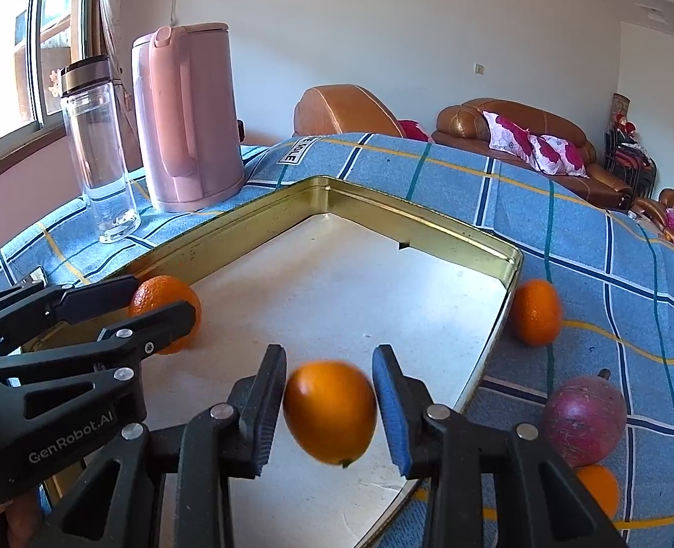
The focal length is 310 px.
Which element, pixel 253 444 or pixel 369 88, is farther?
pixel 369 88

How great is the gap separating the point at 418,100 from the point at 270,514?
2.73 meters

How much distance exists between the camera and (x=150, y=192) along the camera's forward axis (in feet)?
1.11

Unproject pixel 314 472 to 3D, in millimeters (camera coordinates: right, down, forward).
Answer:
(-10, 91, 119)

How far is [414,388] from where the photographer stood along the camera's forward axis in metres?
0.09

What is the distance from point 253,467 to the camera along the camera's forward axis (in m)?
0.07

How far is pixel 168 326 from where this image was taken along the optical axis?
0.402ft

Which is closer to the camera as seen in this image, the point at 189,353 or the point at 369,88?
the point at 189,353

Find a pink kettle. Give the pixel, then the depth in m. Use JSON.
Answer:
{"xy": [187, 117], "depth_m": 0.242}

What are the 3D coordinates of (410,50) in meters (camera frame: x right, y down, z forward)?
(0.617, -1.810, 1.935)

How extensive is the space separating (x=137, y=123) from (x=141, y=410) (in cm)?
36.0

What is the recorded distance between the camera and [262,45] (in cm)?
176.0

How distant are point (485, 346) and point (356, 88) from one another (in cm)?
141.7

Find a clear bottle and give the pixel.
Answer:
(98, 147)

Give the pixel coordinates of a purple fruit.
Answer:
(582, 420)

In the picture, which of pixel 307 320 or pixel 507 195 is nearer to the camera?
pixel 307 320

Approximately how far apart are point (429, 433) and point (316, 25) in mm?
2531

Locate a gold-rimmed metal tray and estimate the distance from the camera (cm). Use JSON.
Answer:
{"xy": [423, 216], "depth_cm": 23.4}

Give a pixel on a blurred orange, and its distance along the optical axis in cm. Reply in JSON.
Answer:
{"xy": [331, 412], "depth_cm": 9.3}

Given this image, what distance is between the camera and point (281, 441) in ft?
0.43

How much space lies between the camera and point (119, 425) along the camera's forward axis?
6.8 cm

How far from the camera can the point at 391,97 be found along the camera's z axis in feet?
7.14
